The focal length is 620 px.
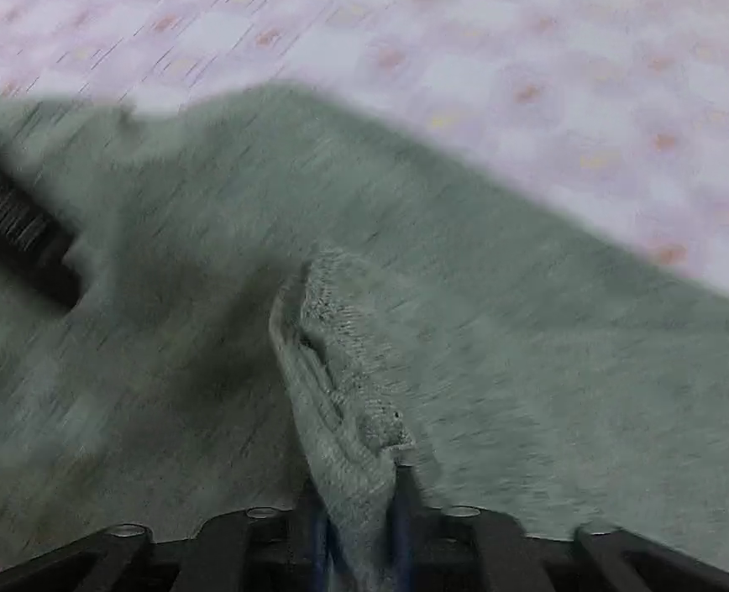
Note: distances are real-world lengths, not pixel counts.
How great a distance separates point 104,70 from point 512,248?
249 millimetres

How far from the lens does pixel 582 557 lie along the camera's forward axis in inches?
3.12

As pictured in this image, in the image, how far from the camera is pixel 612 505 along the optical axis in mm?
159

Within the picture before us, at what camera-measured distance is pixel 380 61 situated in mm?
315

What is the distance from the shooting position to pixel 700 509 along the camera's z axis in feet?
0.52

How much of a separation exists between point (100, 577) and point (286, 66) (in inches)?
11.35

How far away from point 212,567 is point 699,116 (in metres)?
0.33

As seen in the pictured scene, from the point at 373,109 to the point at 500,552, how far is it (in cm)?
24.6

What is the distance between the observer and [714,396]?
0.585ft

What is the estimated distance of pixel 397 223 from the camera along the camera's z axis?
215mm

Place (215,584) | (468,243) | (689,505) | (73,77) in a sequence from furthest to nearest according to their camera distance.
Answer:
(73,77)
(468,243)
(689,505)
(215,584)

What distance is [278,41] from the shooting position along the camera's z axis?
327mm

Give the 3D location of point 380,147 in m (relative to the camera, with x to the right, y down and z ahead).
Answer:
(0.006, -0.057, 0.234)

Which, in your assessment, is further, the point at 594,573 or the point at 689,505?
the point at 689,505

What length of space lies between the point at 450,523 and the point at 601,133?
24.5cm

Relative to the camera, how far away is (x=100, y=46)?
332 mm

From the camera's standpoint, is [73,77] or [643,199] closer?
[643,199]

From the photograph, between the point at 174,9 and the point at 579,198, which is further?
the point at 174,9

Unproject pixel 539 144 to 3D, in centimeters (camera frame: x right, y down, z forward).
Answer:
(8.1, -7.1, 27.8)

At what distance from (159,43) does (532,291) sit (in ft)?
0.85

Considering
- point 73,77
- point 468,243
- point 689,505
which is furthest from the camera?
point 73,77

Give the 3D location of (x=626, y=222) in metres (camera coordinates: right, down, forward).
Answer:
(0.111, -0.032, 0.250)

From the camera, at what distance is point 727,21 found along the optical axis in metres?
0.37
